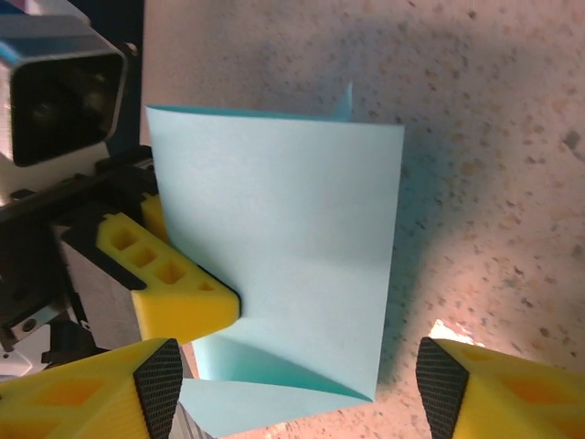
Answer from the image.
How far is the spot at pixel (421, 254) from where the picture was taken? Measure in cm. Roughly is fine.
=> 12 cm
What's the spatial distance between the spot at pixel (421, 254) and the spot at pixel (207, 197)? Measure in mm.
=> 77 mm
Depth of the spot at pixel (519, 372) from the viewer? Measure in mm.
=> 70 mm
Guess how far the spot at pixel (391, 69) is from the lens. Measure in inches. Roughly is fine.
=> 5 in
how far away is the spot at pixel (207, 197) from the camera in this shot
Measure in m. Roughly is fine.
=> 0.12 m
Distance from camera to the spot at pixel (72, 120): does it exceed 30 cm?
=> No
